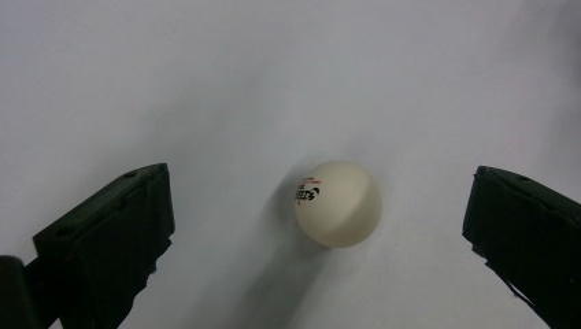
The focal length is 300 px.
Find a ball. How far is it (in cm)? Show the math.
Position in the image: (337, 204)
Opposite edges: (295, 204), (381, 204)
Size in the image = 381 - 295 = 86 px
True size ≈ 3.8 cm
Distance = focal length * true size / size in the image = 300 * 3.8 / 86 = 13.3 cm
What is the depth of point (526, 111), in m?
0.19
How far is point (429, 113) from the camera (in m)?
0.18
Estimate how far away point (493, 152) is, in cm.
17.9
